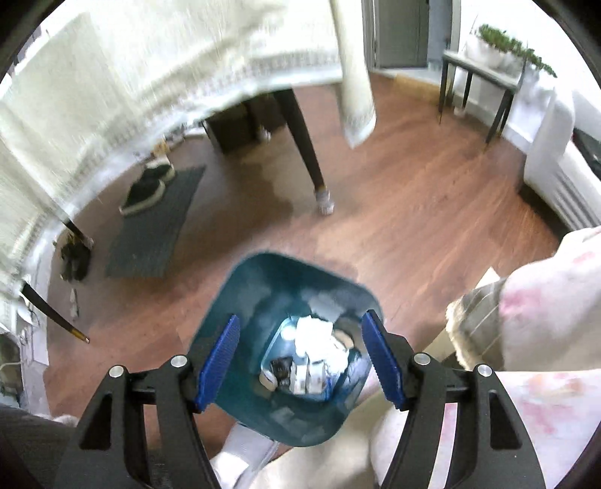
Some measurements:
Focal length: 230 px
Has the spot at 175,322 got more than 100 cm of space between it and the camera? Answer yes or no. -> No.
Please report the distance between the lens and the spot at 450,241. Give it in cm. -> 59.7 cm.
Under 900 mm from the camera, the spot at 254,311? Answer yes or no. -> Yes.
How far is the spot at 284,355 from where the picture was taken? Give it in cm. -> 50.1 cm.
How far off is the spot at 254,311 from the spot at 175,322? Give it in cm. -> 33.6 cm.
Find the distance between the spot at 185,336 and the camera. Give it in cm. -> 56.4 cm.
